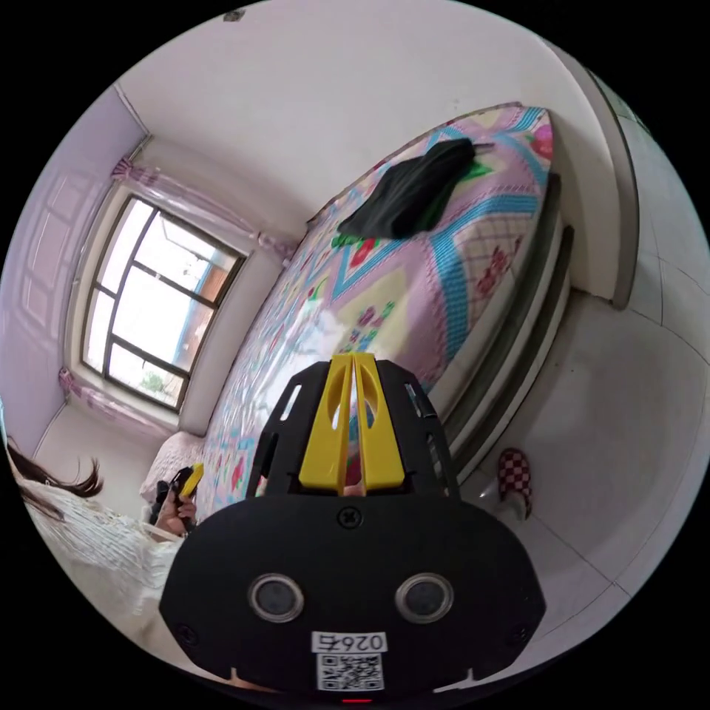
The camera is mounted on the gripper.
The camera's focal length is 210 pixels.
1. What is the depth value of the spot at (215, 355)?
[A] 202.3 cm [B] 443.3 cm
[A]
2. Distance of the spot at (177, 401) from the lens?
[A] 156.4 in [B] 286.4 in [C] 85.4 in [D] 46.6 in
[C]
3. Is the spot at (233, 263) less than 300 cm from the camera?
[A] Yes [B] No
[A]
